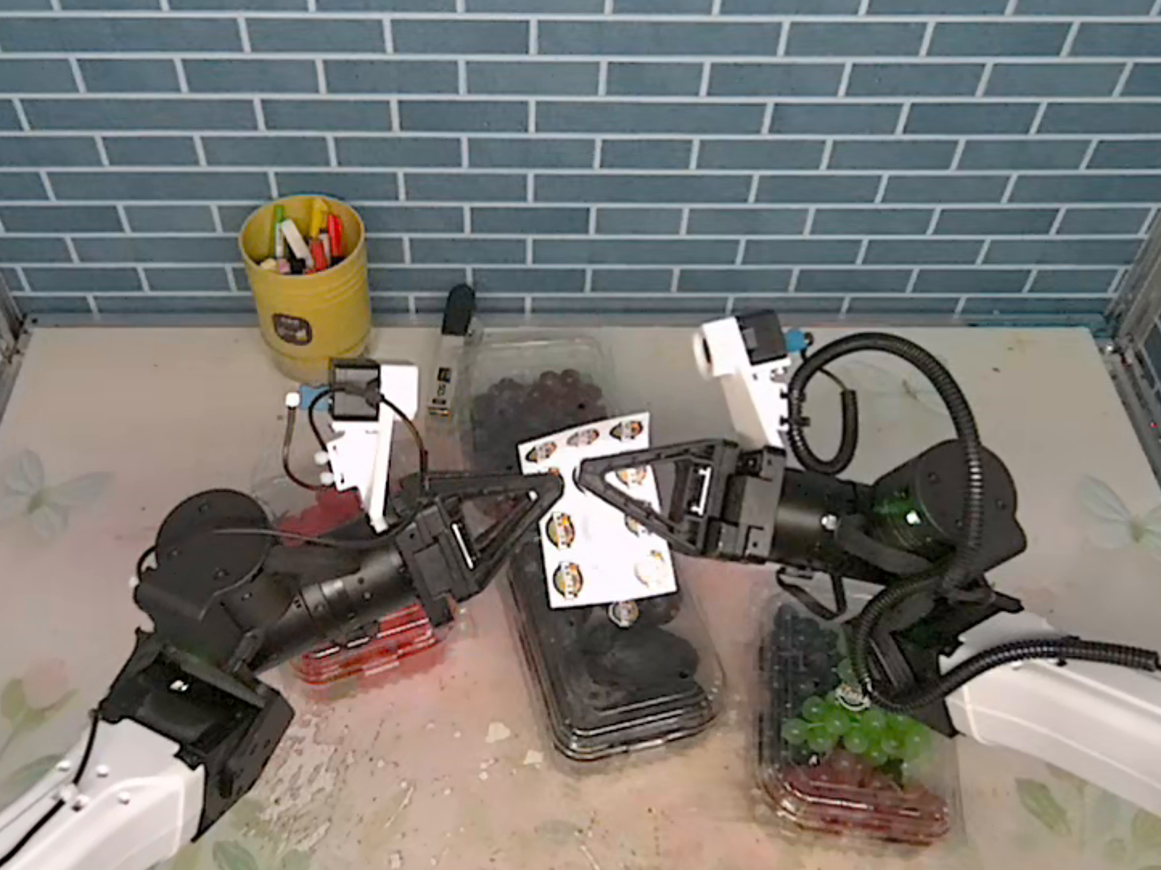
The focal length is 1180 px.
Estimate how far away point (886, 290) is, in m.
1.255
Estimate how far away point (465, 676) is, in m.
0.981
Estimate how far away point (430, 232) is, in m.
1.184
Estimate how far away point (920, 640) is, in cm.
64.8
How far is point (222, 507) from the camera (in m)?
0.583
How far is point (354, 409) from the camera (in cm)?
63.3
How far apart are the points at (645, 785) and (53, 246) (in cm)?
78.8
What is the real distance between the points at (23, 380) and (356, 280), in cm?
37.2
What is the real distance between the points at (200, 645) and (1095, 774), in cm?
43.6
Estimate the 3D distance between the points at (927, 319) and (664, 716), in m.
0.631
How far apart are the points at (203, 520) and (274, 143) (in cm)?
61.1
